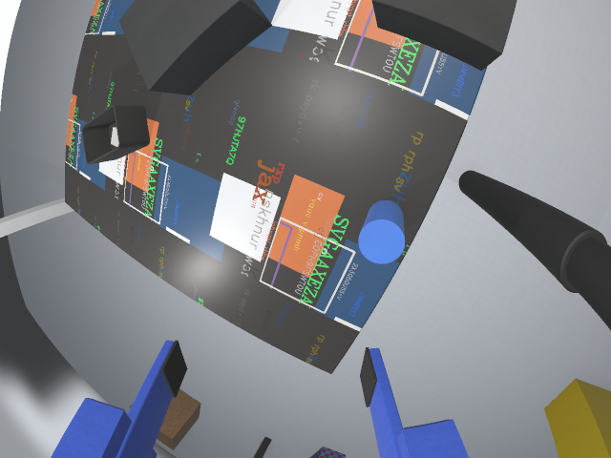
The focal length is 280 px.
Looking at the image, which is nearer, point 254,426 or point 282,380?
point 282,380

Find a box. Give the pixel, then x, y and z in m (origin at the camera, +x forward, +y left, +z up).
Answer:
(188, 38), at (0.246, 0.130, 0.212)

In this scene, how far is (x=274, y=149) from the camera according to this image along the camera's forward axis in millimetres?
346

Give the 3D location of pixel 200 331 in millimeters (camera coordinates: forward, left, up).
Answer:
(1515, 622, -605)

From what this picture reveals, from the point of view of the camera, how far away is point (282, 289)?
40.5cm

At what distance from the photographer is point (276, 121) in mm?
334

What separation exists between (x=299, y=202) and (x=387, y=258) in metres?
0.15

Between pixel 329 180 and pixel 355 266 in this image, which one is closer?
pixel 329 180

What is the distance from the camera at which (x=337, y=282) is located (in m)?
0.37

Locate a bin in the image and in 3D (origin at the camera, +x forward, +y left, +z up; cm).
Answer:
[127,133], at (35.8, 27.3, 14.7)

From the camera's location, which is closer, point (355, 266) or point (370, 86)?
point (370, 86)

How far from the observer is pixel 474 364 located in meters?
1.05

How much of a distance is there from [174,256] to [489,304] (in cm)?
113.0

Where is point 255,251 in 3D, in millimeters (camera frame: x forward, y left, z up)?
(400, 72, -32)

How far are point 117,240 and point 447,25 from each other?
64.7cm

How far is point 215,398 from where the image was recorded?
1.73 meters

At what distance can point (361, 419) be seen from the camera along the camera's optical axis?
4.459 feet

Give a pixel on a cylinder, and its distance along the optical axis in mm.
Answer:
(383, 233), 248 mm

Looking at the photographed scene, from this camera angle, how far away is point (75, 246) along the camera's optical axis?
179.3 cm

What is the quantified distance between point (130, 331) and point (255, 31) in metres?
2.29
